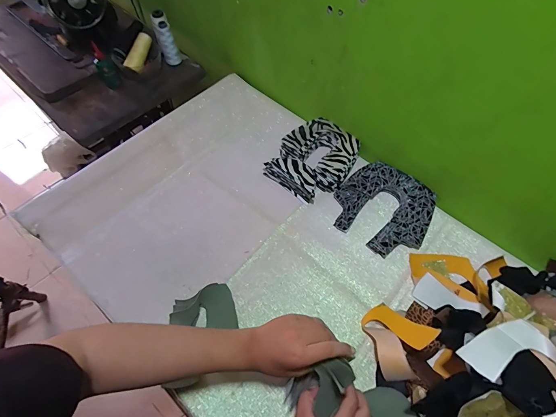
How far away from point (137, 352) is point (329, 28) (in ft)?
1.961

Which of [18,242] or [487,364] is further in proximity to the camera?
[18,242]

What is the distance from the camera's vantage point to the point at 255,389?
527 millimetres

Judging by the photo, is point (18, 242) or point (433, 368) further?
point (18, 242)

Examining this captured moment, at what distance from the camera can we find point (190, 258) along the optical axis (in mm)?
651

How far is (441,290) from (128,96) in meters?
0.904

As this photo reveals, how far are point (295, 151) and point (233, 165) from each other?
0.150 meters

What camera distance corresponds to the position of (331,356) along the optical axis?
0.385 meters

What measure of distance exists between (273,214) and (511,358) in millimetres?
461

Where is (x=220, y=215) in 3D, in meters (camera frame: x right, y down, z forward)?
(-0.122, 0.015, 0.703)

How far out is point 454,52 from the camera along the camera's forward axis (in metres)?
0.460

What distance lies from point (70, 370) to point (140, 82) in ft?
2.612

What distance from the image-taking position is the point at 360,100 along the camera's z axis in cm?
67.3

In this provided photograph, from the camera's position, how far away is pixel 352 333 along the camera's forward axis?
56.7 centimetres

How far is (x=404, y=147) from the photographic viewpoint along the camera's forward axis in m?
0.671

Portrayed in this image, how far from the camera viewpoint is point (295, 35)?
67.2cm

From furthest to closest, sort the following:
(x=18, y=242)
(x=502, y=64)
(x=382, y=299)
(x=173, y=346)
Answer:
(x=18, y=242) → (x=382, y=299) → (x=502, y=64) → (x=173, y=346)

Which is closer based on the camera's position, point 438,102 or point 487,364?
point 487,364

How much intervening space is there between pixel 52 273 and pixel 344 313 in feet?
4.492

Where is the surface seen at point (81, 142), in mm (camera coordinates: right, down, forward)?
(-505, -170, 856)

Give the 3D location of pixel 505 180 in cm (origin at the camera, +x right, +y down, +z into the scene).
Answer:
(39.4, -4.8, 52.9)

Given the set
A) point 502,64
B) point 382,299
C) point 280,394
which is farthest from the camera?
point 382,299

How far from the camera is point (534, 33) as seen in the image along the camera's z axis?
1.287ft
